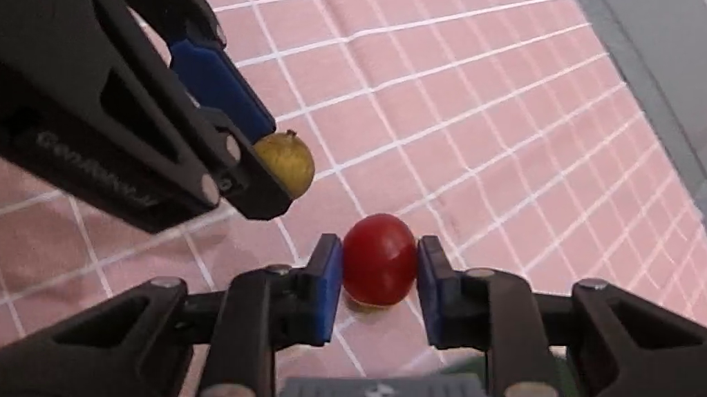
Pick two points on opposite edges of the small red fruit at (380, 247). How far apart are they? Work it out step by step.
Physical size ≈ 2.8 cm
Endpoints: (380, 213), (380, 306)
Size in pixels = 306 − 213 = 93 px
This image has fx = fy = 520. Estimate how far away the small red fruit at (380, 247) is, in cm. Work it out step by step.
Distance from the camera = focal length × physical size / size in pixels = 520 × 2.8 / 93 = 15.7 cm
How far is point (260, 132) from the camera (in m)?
0.177
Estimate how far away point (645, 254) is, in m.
0.406
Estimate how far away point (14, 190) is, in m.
0.191
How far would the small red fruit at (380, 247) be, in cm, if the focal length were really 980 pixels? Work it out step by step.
Distance from the camera = focal length × physical size / size in pixels = 980 × 2.8 / 93 = 29.5 cm
